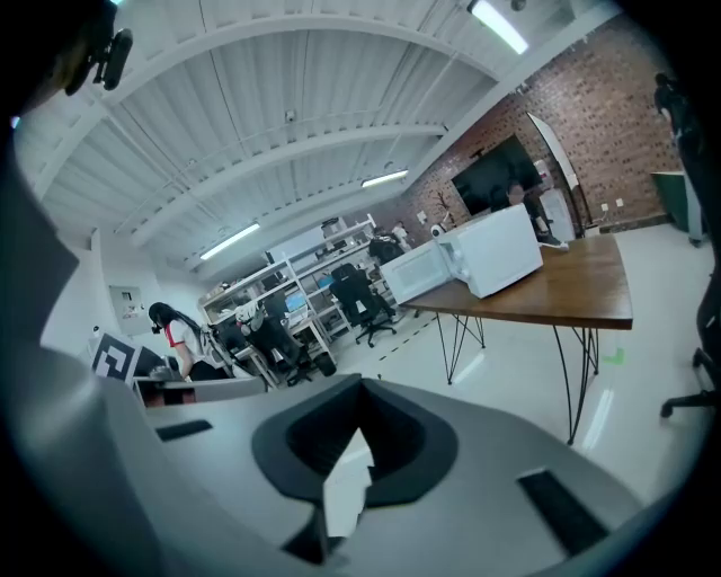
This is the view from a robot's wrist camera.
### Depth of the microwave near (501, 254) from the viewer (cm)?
47.0 cm.

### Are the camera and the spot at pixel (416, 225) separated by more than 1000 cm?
No.

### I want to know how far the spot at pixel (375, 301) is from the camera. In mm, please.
2288 mm.

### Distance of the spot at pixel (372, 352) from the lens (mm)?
2146 mm.

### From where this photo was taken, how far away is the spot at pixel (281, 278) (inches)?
136.5 in.

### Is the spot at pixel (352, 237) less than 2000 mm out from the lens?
No.

